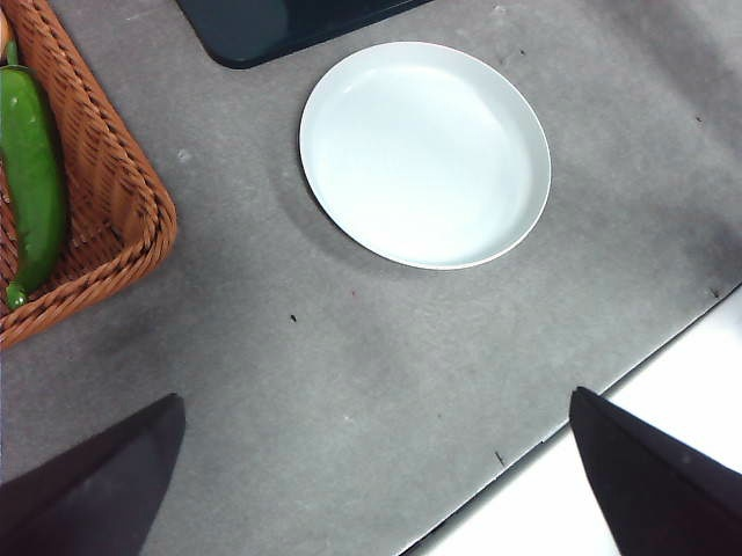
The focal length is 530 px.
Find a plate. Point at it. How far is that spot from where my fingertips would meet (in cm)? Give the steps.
Where the fingertips would meet: at (383, 405), depth: about 12.3 cm
Plate: at (426, 154), depth: about 39.7 cm
Forward = object depth - fingertip depth = 39.7 - 12.3 = 27.4 cm
Right of the fingertips: about 3.4 cm
Down from the fingertips: about -12.3 cm
Total distance = sqrt(forward^2 + right^2 + down^2) = sqrt(27.4^2 + 3.4^2 + (-12.3)^2) = 30.2 cm
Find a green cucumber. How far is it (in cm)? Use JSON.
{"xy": [29, 174], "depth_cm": 30.5}
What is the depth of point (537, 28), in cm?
46.3
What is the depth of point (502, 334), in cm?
36.5
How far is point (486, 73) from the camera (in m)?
0.414
